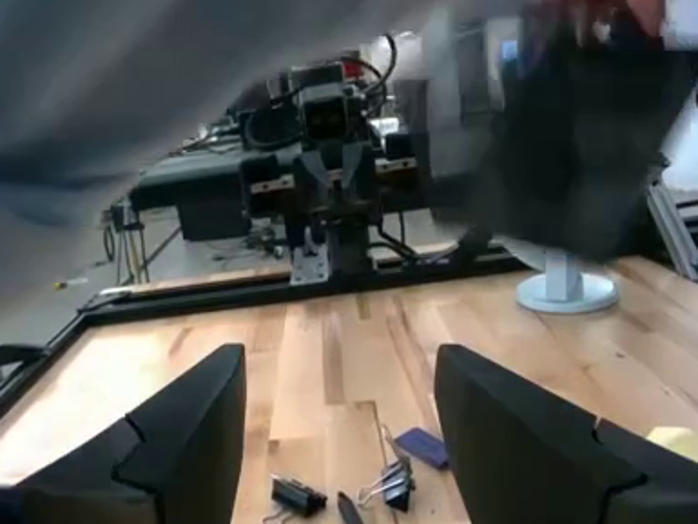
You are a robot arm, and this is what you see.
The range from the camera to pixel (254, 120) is 58.3 centimetres.
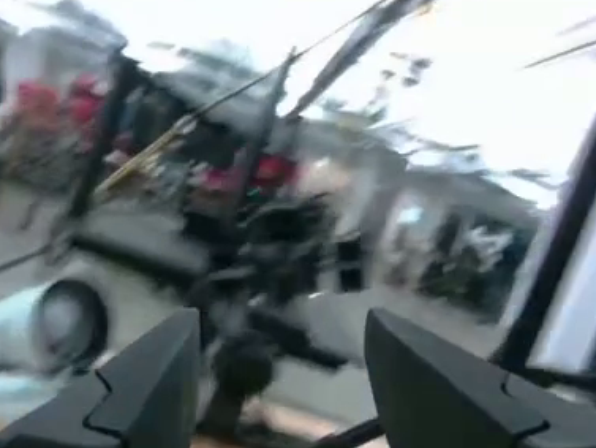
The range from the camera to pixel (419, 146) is 438.7 centimetres.
